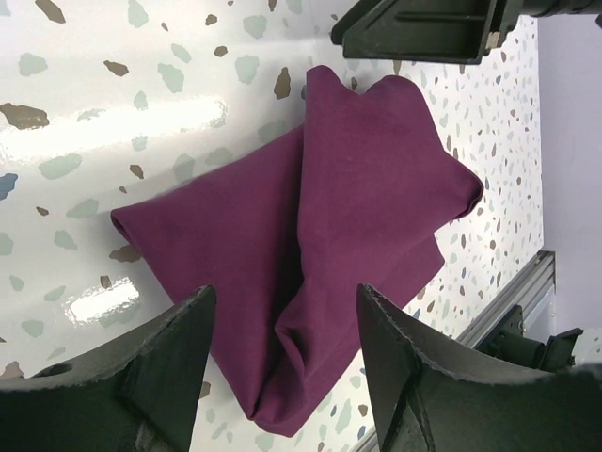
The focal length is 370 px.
which nearer the surface at column 128, row 40 vs the surface at column 274, row 124	the surface at column 128, row 40
viewer distance to the surface at column 532, row 34	61 centimetres
farther object (the surface at column 564, row 328 | the surface at column 463, row 139)	the surface at column 564, row 328
Euclidean the surface at column 532, row 34–the surface at column 274, row 124	58 centimetres
the surface at column 410, row 357 camera distance	8 centimetres
lens-to-surface at column 388, row 415 distance	10 centimetres
point-to-point distance the surface at column 410, row 357–the surface at column 388, row 415	3 centimetres
